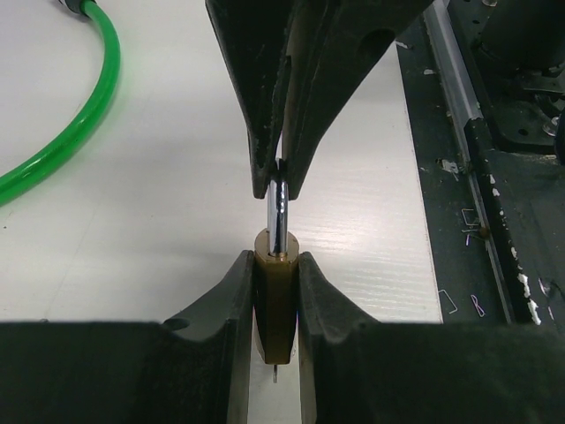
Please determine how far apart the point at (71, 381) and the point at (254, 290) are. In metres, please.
Around 0.070 m, point to point.

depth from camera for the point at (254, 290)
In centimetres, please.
Roughly 10.0 cm.

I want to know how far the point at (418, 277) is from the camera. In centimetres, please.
It's about 17.8 cm away.

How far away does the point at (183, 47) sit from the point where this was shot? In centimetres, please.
It's about 29.0 cm away.

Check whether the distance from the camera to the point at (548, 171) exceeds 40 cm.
No.

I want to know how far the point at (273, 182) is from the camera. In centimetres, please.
I'd estimate 12.6 cm.

